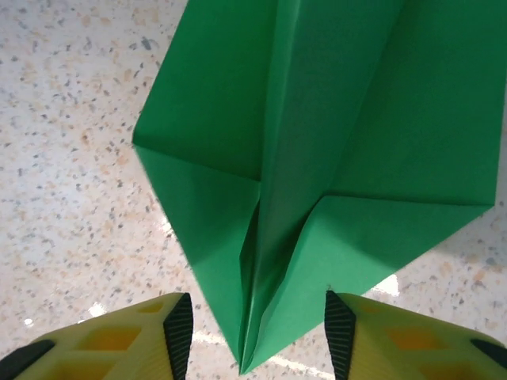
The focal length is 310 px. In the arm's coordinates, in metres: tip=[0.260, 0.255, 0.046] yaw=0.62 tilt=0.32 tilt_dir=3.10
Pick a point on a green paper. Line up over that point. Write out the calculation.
Green paper: at (356, 169)
Where the gripper would land: (274, 272)
Offset right in the picture: about 0.027 m
Offset up in the picture: about 0.037 m
Picture right, in the arm's axes = (cos(yaw), sin(yaw)) = (cos(0.62), sin(0.62)) = (0.814, 0.581)
Picture up, in the arm's axes = (-sin(yaw), cos(yaw)) = (-0.581, 0.814)
Move = offset right * picture right + offset up * picture up = 0.027 * (0.814, 0.581) + 0.037 * (-0.581, 0.814) = (0.000, 0.046) m
Target = tip + move = (0.260, 0.255) + (0.000, 0.046) = (0.260, 0.301) m
Distance to move = sqrt(0.000^2 + 0.046^2) = 0.046 m
Lined up to begin with (within 0.02 m)? 0.046 >= 0.02, so no
